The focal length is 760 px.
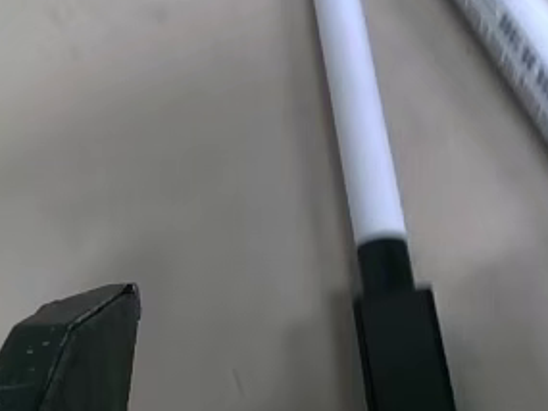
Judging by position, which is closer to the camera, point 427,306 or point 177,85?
point 427,306

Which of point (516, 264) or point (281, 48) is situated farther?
point (281, 48)

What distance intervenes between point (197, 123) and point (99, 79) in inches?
0.99

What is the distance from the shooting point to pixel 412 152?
0.461ft

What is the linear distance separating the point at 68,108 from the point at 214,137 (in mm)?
32

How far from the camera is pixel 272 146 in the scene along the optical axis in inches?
5.74

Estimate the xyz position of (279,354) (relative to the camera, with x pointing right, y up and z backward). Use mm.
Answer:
(1, -25, -126)

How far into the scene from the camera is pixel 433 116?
14.4 cm

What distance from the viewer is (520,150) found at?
5.40 inches

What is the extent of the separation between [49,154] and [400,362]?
8.3cm

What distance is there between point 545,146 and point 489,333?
0.121ft

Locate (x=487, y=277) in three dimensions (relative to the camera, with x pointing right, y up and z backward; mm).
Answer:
(36, -12, -128)

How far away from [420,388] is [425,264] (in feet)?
0.092

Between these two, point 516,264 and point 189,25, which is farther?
point 189,25

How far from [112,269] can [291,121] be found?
4.4cm

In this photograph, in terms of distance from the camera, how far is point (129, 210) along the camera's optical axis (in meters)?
0.143

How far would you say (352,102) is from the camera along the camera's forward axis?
0.135m

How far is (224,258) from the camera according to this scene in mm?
137

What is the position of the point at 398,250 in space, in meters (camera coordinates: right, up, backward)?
(0.020, -0.007, -0.121)

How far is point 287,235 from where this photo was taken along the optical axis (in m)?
0.137

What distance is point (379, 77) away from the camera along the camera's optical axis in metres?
0.149
